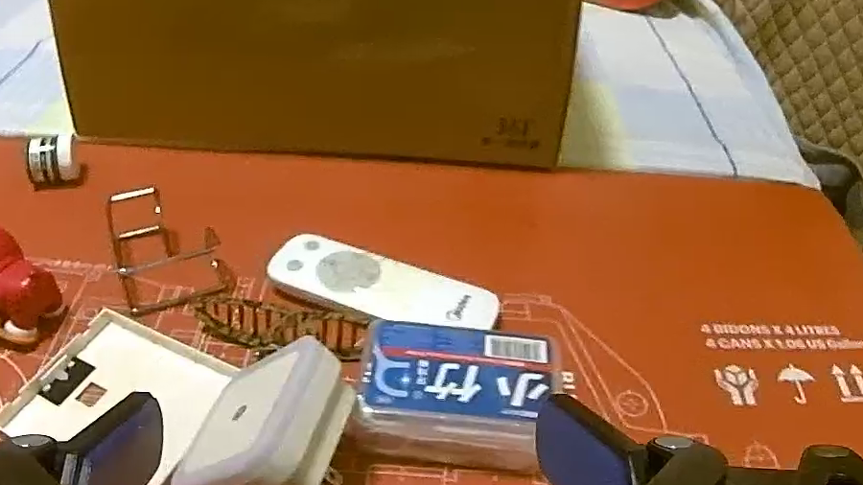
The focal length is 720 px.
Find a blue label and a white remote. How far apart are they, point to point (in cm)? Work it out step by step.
Blue label: at (460, 372), depth ≈ 28.2 cm
White remote: at (316, 267), depth ≈ 35.7 cm
Difference across the image ≈ 7.2 cm
Depth difference = 35.7 - 28.2 = 7.5 cm
Distance = √(difference across the image² + depth difference²) = √(7.2² + 7.5²) = 10.4 cm
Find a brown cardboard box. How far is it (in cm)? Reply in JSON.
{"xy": [301, 21], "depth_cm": 40.6}
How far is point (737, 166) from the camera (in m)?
0.459
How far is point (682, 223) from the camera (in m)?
0.412
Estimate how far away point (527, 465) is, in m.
0.271
